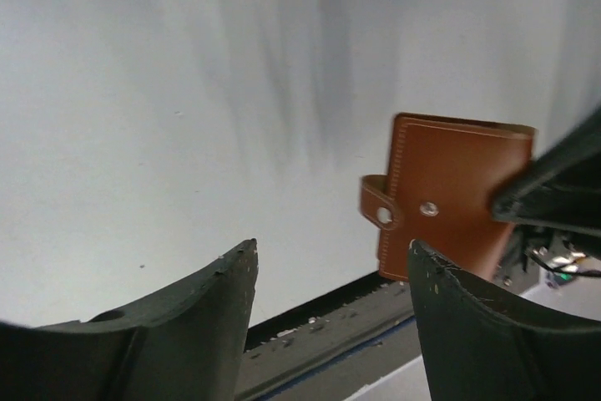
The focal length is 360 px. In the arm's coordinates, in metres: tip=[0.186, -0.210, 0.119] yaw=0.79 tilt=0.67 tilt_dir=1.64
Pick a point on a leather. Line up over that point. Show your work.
Leather: at (456, 158)
Where the gripper would land: (254, 173)
Offset right in the picture: about 0.084 m
Offset up in the picture: about 0.023 m
Picture right, in the arm's axes = (cos(yaw), sin(yaw)) = (cos(0.79), sin(0.79)) = (0.704, 0.710)
Picture up, in the arm's axes = (-sin(yaw), cos(yaw)) = (-0.710, 0.704)
Move = offset right * picture right + offset up * picture up = 0.084 * (0.704, 0.710) + 0.023 * (-0.710, 0.704) = (0.043, 0.076) m
New position = tip + move = (0.186, -0.210) + (0.043, 0.076) = (0.229, -0.134) m
Distance to move = sqrt(0.043^2 + 0.076^2) = 0.087 m
Already lined up (within 0.02 m)? 0.087 >= 0.02, so no
